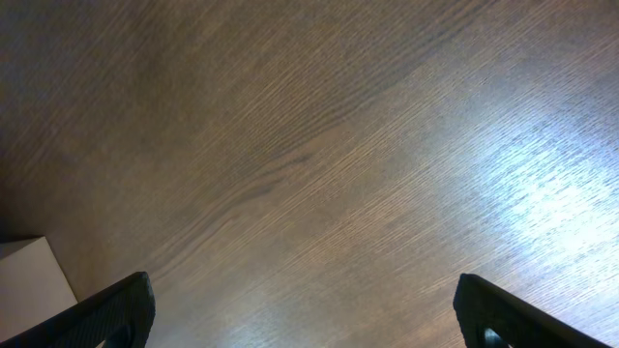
**Which of the spot at (134, 34) and the spot at (153, 244) is the camera farther from? Tell me briefly.**
I'd go with the spot at (153, 244).

**which is nearer, the spot at (250, 37) or the spot at (24, 129)
Tell me briefly.**
The spot at (250, 37) is in front.

**the depth at the spot at (309, 117) in m? Roughly is fine. Tell me briefly.**
About 0.28 m.

**Measure how far the spot at (309, 117) and the spot at (548, 200) are from each other. I need it in m. Roughly is fine. Tell me briefly.**
Best guess: 0.23 m.

**how far away is the spot at (426, 27) from the spot at (24, 129)
I need it in m. Roughly is fine. Tell me briefly.**
Straight line: 0.38 m.

**Give the depth of the spot at (426, 27) relative to the camera. I need it in m. Roughly is fine. Tell me briefly.**
The depth is 0.25 m.

**Camera-to-spot at (548, 200) range in m? Roughly is fine. Tell me briefly.**
It's about 0.28 m away.

**Between the spot at (250, 37) and the spot at (153, 244), how far is it in m? Roughly is fine. Tell me briefly.**
Estimated: 0.23 m.

